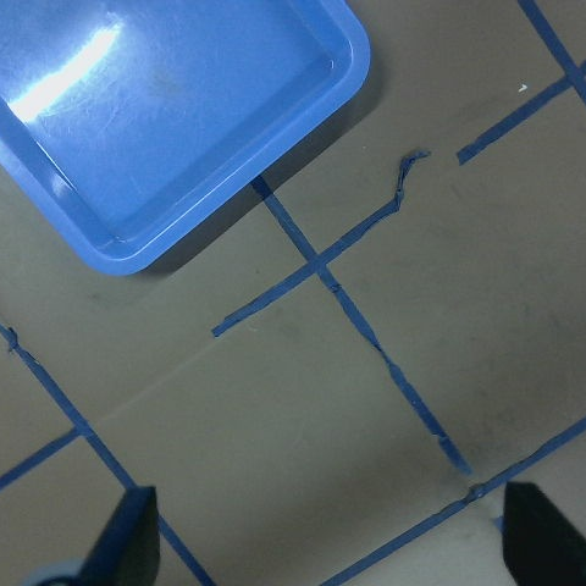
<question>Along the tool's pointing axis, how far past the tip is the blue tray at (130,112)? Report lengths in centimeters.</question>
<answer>The forward offset of the blue tray at (130,112) from the gripper's fingertips along the gripper's axis is 29.9 cm.</answer>
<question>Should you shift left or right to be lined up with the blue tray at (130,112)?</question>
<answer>In the photo, the blue tray at (130,112) is found to the left of the gripper.</answer>
